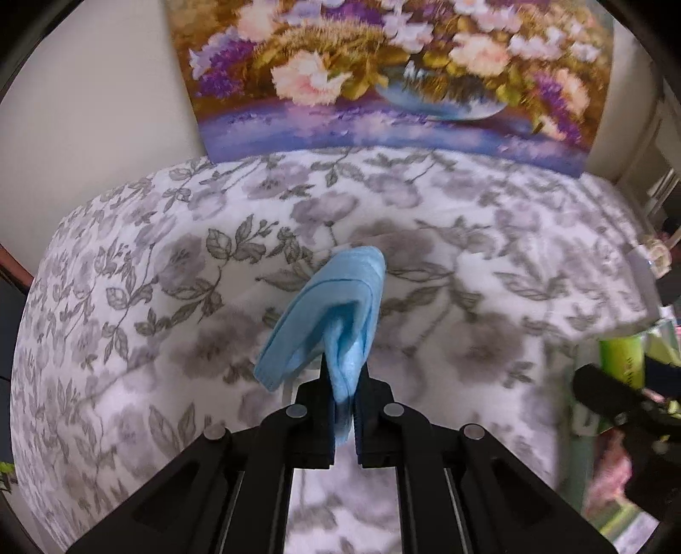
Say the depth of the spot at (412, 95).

Estimated at 22.8 centimeters.

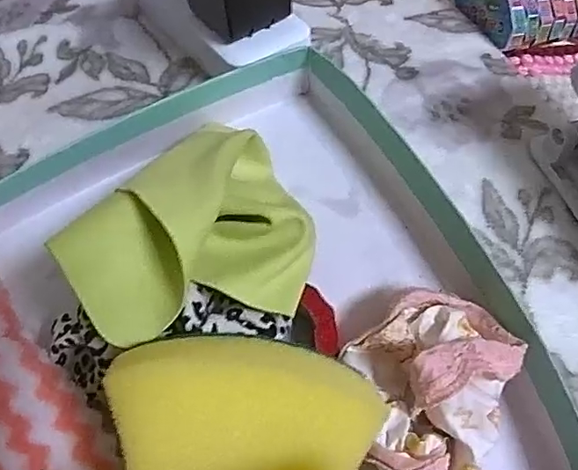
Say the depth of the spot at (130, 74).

Estimated at 28.4 centimeters.

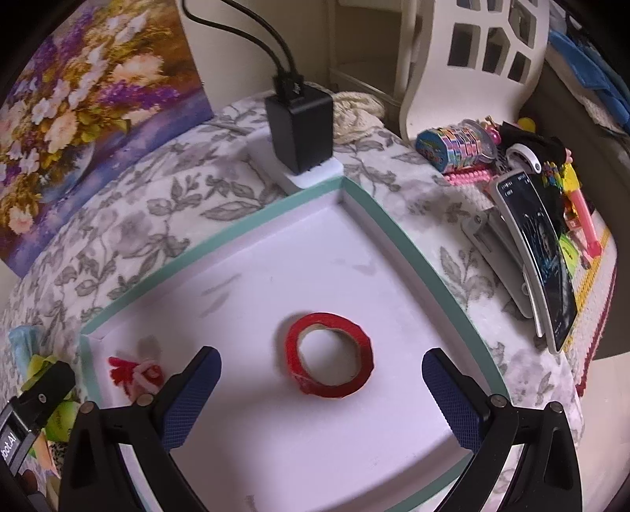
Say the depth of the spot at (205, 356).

Estimated at 9.1 centimeters.

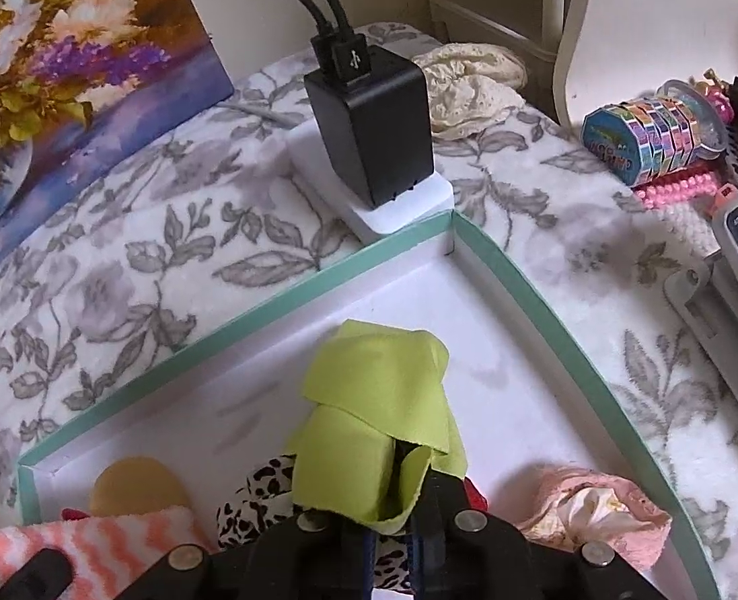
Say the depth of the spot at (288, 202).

Estimated at 25.2 centimeters.

